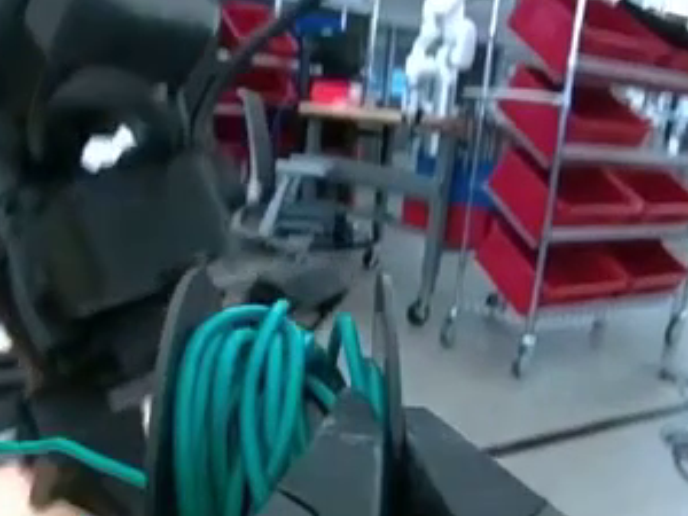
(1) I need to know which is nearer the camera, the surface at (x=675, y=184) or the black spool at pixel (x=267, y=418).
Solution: The black spool at pixel (x=267, y=418).
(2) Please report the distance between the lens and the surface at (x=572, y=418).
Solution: 2.68 m.
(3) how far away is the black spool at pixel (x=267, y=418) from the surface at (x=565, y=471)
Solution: The distance is about 2.36 m.
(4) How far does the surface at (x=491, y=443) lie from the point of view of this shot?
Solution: Depth: 2.42 m.
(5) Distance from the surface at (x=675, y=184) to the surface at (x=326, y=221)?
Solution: Somewhere around 1.70 m.
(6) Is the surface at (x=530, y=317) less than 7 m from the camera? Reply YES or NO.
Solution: YES
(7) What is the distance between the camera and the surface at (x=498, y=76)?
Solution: I'd estimate 3.33 m.
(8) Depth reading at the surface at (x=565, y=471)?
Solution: Its depth is about 2.27 m.
